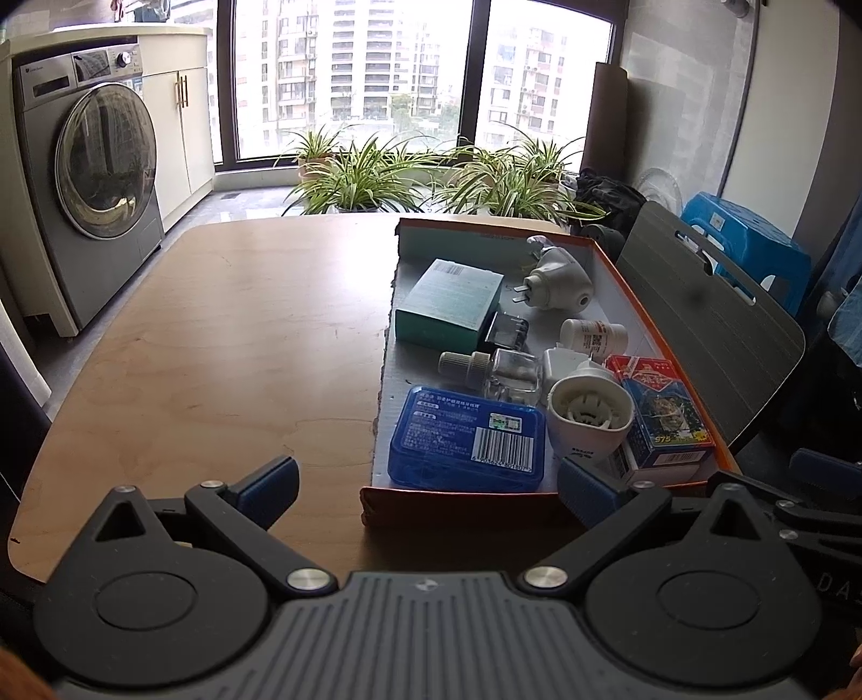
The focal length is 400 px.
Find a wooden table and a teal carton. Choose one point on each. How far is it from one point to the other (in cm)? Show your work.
Wooden table: at (227, 334), depth ~ 32.8 cm
Teal carton: at (450, 301), depth ~ 32.5 cm
Offset in the image plane ~ 20.0 cm
Depth offset = 32.8 - 32.5 = 0.3 cm
Distance = sqrt(offset in the image plane**2 + depth offset**2) = sqrt(20.0**2 + 0.3**2) = 20.0 cm
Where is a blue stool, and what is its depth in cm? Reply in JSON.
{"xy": [748, 243], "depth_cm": 58.4}
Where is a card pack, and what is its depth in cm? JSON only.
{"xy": [662, 413], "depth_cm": 23.0}
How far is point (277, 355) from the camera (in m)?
0.31
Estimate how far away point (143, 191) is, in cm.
95.9
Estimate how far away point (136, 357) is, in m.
0.30
